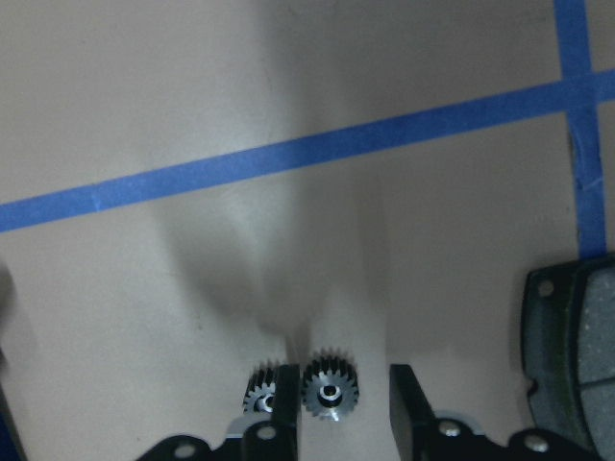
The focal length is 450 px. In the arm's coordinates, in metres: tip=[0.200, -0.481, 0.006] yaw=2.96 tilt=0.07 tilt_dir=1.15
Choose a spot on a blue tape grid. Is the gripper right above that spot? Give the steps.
Blue tape grid: at (575, 95)
Where the gripper would land: (344, 386)
Offset right in the picture ≈ 0.079 m
Offset up in the picture ≈ 0.102 m
Picture right, in the arm's axes = (cos(yaw), sin(yaw)) = (cos(2.96), sin(2.96)) = (-0.984, 0.181)
Picture up, in the arm's axes = (-sin(yaw), cos(yaw)) = (-0.181, -0.984)
Move = offset right × picture right + offset up × picture up = 0.079 × (-0.984, 0.181) + 0.102 × (-0.181, -0.984) = (-0.096, -0.086) m
Goal = tip + move = (0.200, -0.481) + (-0.096, -0.086) = (0.104, -0.567) m
Length of the move = √((-0.096)² + (-0.086)²) = 0.129 m
Lined up (within 0.02 m)? 0.129 ≥ 0.02, so no
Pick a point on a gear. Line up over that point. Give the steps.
Gear: at (330, 391)
Where the gripper would land: (344, 386)
Offset right in the picture ≈ -0.005 m
Offset up in the picture ≈ -0.004 m
Picture right, in the arm's axes = (cos(yaw), sin(yaw)) = (cos(2.96), sin(2.96)) = (-0.984, 0.181)
Picture up, in the arm's axes = (-sin(yaw), cos(yaw)) = (-0.181, -0.984)
Move = offset right × picture right + offset up × picture up = -0.005 × (-0.984, 0.181) + (-0.004) × (-0.181, -0.984) = (0.006, 0.003) m
Goal = tip + move = (0.200, -0.481) + (0.006, 0.003) = (0.206, -0.478) m
Length of the move = √(0.006² + 0.003²) = 0.007 m
Lined up already (within 0.02 m)? 0.007 < 0.02, so yes
